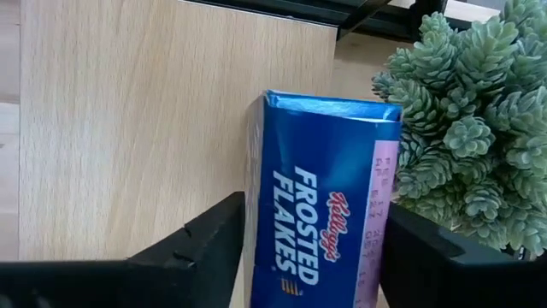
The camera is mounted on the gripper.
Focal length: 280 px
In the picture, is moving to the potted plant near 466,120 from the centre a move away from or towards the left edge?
away from
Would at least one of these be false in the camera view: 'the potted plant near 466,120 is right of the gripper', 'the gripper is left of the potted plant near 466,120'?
no
